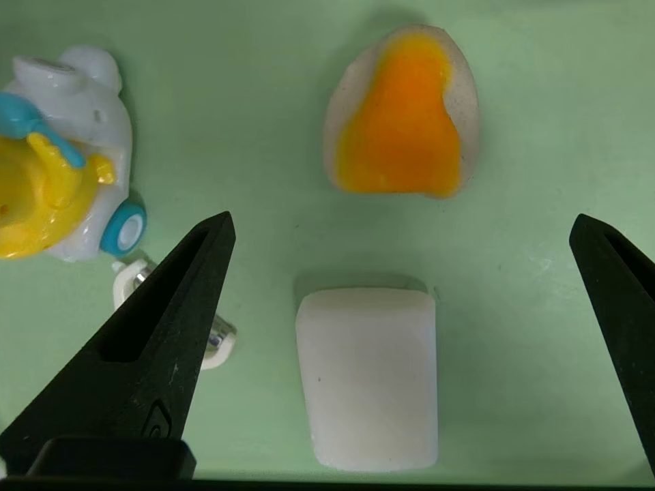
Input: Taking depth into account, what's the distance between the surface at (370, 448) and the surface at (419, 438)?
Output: 0.9 inches
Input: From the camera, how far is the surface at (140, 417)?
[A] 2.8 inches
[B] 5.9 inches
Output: A
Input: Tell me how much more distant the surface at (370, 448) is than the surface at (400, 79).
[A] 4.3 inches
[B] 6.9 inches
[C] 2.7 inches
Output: C
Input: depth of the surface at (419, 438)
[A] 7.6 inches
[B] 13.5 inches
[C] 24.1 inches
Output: A
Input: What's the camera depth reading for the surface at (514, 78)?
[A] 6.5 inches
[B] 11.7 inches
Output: A
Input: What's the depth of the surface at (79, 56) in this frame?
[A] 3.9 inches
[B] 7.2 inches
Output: B
